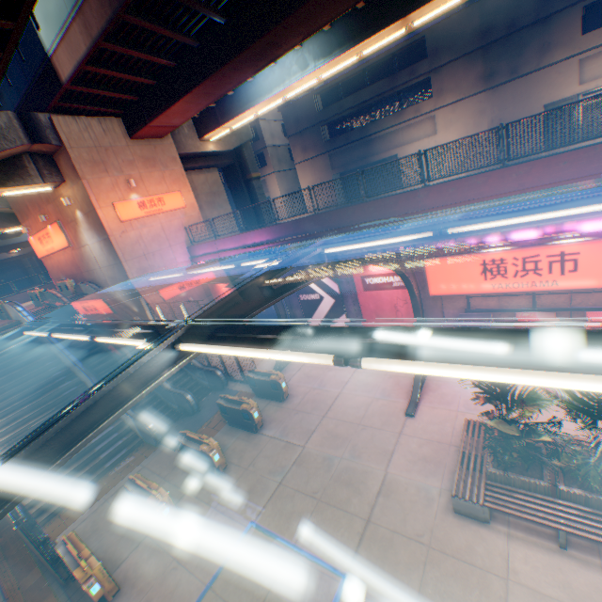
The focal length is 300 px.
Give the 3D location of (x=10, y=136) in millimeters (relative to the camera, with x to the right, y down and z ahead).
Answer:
(-13181, -7455, 13672)

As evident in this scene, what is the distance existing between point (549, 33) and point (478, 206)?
25854mm

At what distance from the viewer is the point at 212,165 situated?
24328mm

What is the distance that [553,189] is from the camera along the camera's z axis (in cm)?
620

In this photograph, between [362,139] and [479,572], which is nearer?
[479,572]

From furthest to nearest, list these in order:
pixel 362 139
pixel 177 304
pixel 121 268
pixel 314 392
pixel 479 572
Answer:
pixel 362 139 > pixel 177 304 > pixel 121 268 > pixel 314 392 > pixel 479 572

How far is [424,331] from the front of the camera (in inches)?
83.2

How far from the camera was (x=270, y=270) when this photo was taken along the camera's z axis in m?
4.91

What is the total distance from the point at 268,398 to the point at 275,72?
57.6 feet

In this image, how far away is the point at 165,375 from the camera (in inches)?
135

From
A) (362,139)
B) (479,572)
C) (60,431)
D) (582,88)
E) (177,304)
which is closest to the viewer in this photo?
(60,431)

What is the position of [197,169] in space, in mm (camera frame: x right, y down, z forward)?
(-8358, -10551, 24203)

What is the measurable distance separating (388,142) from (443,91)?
229 inches

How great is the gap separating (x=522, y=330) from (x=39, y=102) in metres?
21.7

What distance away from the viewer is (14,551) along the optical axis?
10062 mm

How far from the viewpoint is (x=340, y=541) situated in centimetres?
753

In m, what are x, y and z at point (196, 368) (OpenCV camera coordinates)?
(-5.73, 3.68, 16.45)

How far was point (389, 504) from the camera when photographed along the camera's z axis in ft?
26.3

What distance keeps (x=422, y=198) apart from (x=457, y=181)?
124 centimetres

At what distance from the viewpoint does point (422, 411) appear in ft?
35.0

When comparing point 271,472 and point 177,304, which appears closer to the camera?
point 271,472

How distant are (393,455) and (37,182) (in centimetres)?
2066

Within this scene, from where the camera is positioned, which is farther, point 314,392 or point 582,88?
point 582,88
